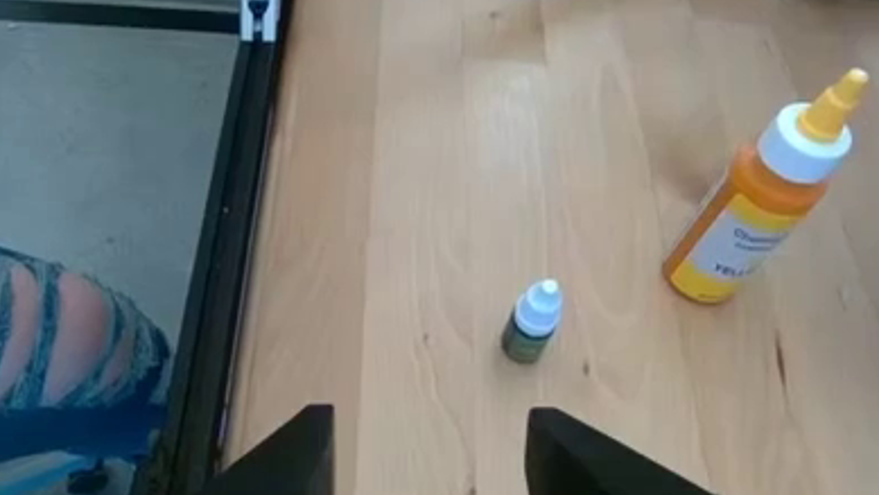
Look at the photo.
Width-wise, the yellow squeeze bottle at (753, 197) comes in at 3.3 centimetres.
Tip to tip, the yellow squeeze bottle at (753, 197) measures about 11.8 centimetres.
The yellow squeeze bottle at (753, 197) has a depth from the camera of 27.8 centimetres.
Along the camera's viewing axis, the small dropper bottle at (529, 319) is 29.0 centimetres out.
